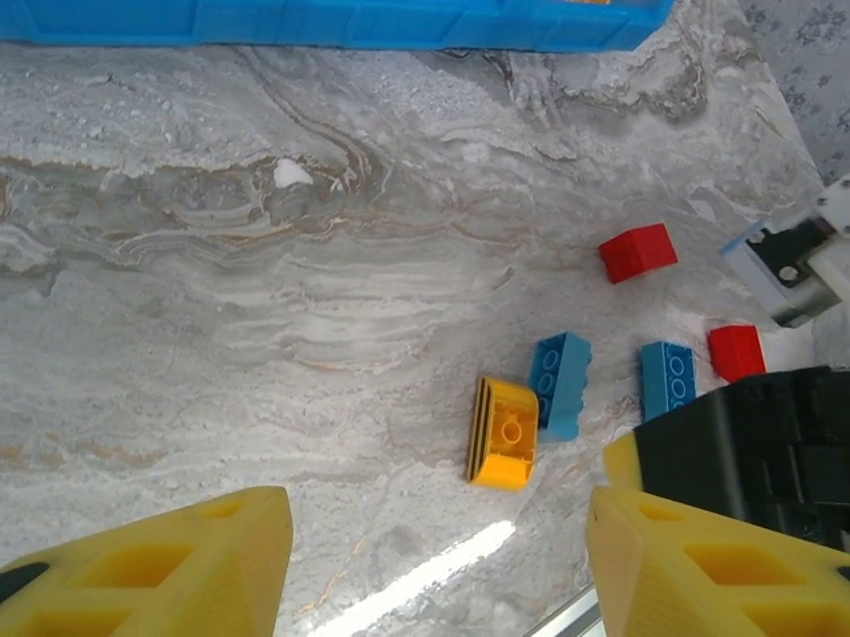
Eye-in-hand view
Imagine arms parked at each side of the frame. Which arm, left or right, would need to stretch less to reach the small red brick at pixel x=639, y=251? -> right
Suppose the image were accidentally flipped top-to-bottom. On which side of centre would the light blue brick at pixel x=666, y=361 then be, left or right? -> right
